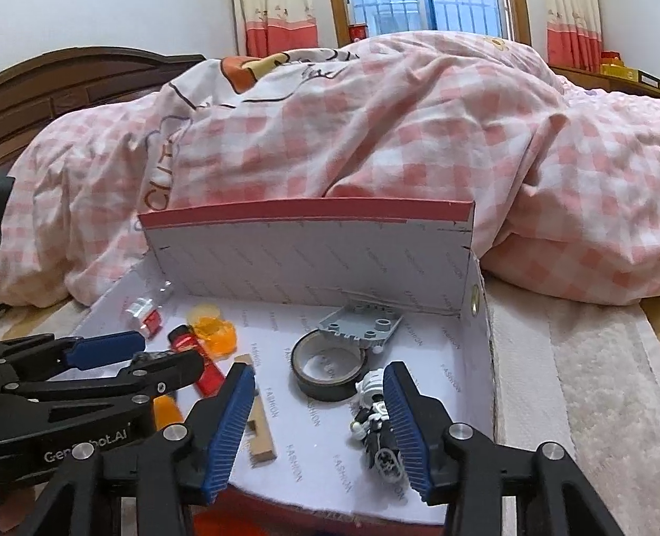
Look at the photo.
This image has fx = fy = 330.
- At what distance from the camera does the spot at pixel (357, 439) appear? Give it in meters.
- That's 0.151 m.
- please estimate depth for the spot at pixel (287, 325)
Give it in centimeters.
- Somewhere near 24.3 cm.
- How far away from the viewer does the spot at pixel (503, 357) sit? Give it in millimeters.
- Approximately 189 mm.
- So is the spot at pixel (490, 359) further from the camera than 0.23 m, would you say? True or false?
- false
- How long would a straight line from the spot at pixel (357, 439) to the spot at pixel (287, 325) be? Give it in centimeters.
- Approximately 11.3 cm.
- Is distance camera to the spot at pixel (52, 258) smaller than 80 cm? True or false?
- true
